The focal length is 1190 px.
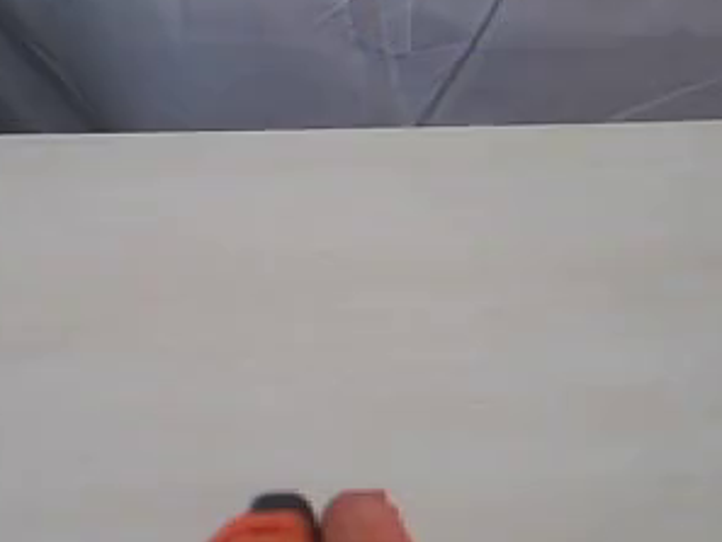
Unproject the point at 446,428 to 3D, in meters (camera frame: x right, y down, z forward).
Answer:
(0.031, 0.059, 0.446)

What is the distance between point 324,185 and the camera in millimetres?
632

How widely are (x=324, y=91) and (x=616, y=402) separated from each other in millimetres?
452

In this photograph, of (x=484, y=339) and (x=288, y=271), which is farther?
(x=288, y=271)

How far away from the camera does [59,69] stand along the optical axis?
2.933 ft

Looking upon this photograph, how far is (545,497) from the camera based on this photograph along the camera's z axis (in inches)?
16.27

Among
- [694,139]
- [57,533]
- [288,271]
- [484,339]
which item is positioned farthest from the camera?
[694,139]

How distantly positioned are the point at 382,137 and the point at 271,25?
18.8 centimetres

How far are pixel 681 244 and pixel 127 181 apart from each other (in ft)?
0.94

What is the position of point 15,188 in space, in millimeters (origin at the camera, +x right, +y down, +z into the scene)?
(-183, -44, 625)

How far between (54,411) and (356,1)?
45.4 centimetres

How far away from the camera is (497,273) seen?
0.55 metres

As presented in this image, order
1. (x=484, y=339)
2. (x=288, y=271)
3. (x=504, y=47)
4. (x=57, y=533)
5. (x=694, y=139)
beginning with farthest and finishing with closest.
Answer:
1. (x=504, y=47)
2. (x=694, y=139)
3. (x=288, y=271)
4. (x=484, y=339)
5. (x=57, y=533)

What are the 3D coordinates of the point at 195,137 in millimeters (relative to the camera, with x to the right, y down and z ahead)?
(-96, -78, 688)

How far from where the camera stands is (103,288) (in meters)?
0.54

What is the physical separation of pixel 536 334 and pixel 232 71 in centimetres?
42.4

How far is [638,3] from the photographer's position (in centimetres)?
81.5

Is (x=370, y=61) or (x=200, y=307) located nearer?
(x=200, y=307)

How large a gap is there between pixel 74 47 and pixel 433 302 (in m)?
0.46

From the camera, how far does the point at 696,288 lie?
0.54 metres

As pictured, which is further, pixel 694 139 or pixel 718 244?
pixel 694 139

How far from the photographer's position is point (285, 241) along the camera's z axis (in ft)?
1.89

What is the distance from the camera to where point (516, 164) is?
0.66m
